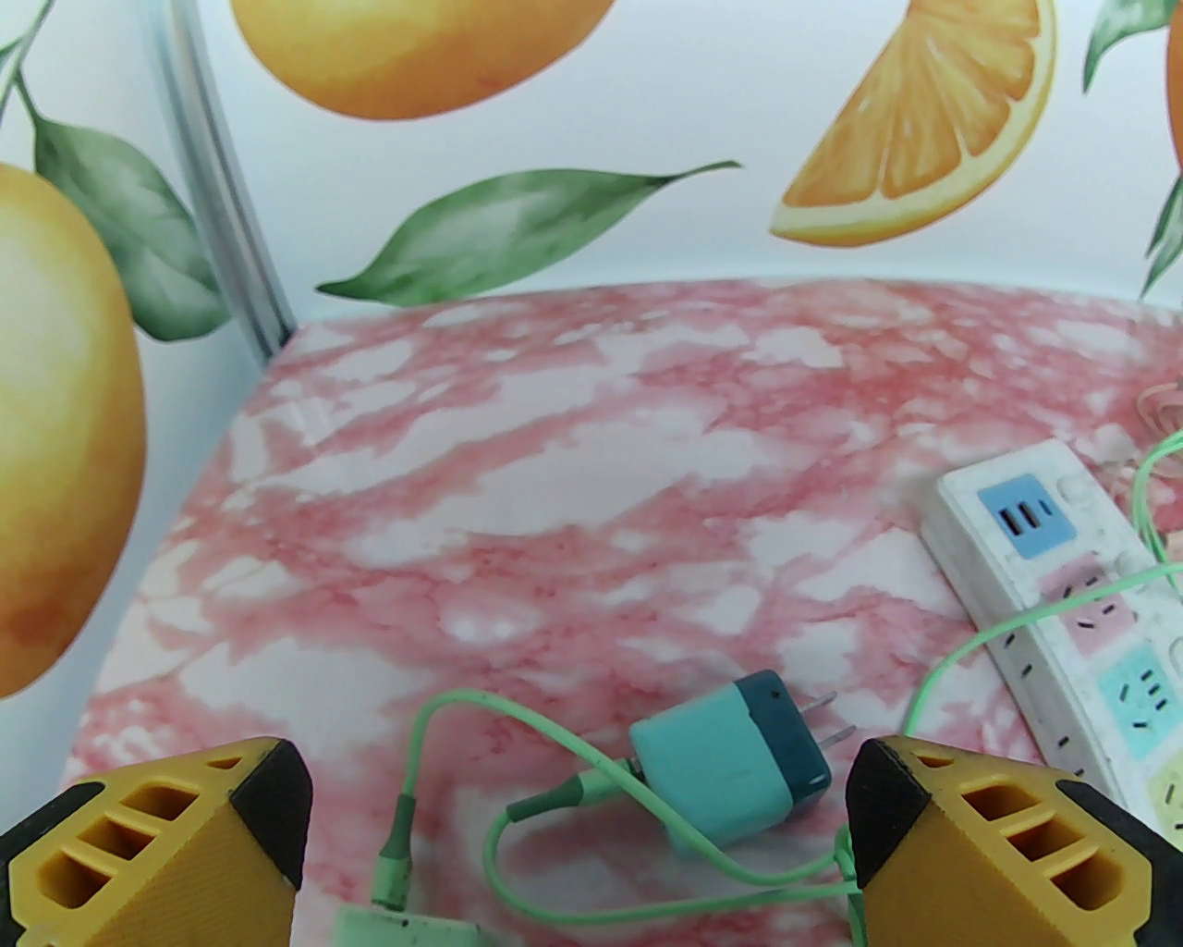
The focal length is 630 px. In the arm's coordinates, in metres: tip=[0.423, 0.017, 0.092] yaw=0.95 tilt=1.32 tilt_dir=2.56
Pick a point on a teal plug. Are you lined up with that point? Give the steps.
Teal plug: pixel (730, 772)
Spot straight below the gripper: (595, 866)
Offset right in the image ~ 0.038 m
Offset up in the image ~ 0.016 m
Image right, in the arm's axes = (cos(yaw), sin(yaw)) = (cos(0.95), sin(0.95)) = (0.582, 0.813)
Image up, in the arm's axes = (-sin(yaw), cos(yaw)) = (-0.813, 0.582)
Move = offset right * image right + offset up * image up = 0.038 * (0.582, 0.813) + 0.016 * (-0.813, 0.582) = (0.009, 0.040) m
Target = tip + move = (0.423, 0.017) + (0.009, 0.040) = (0.432, 0.057) m
Distance to move = sqrt(0.009**2 + 0.040**2) = 0.041 m
Lined up (within 0.02 m)? 0.041 >= 0.02, so no
